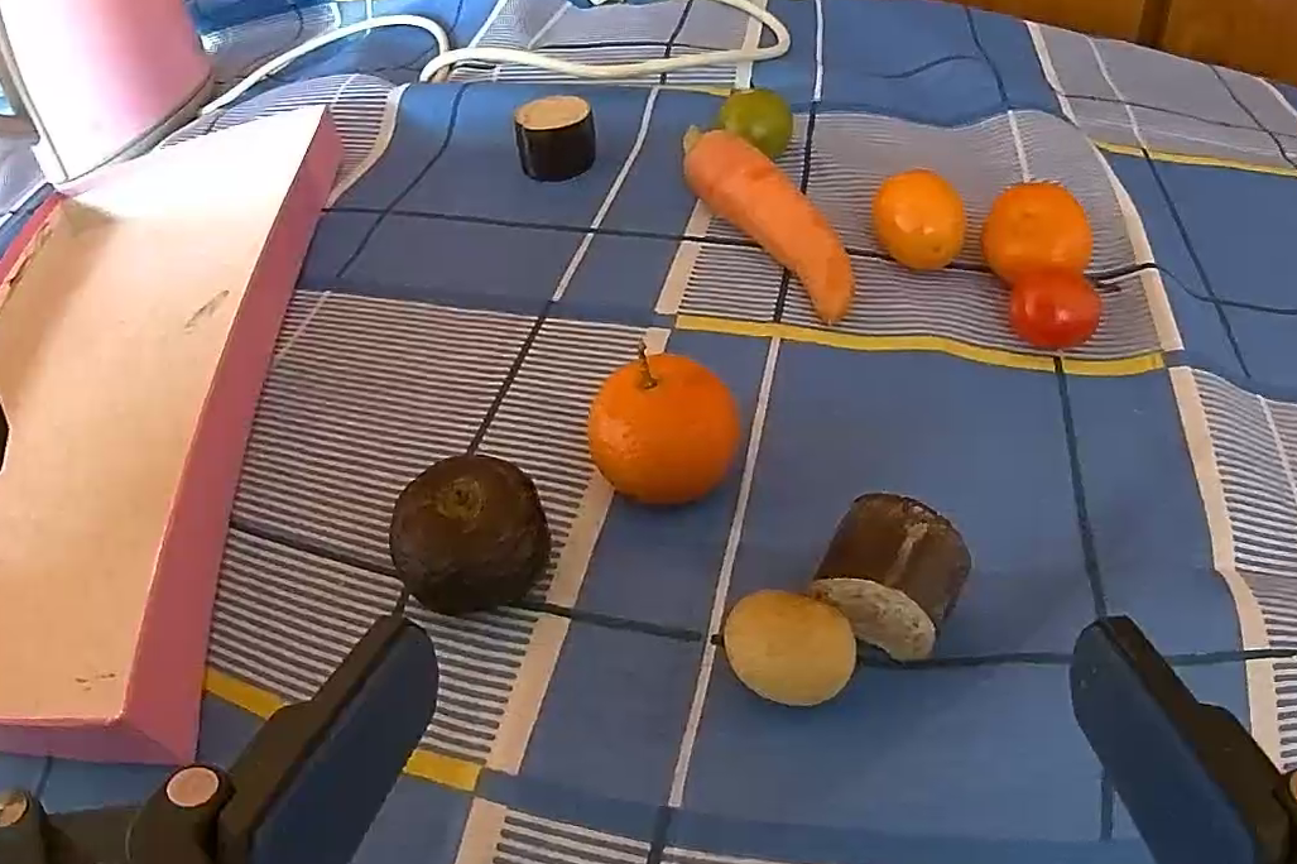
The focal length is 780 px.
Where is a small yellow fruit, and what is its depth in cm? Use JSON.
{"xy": [787, 646], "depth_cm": 15.3}
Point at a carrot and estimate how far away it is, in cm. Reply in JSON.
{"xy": [731, 178], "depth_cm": 27.3}
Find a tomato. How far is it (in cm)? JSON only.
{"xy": [1055, 310], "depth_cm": 23.3}
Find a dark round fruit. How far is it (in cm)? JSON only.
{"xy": [471, 543], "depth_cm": 16.8}
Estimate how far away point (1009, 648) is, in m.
0.168
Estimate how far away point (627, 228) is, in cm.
28.9
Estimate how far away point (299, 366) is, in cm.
23.5
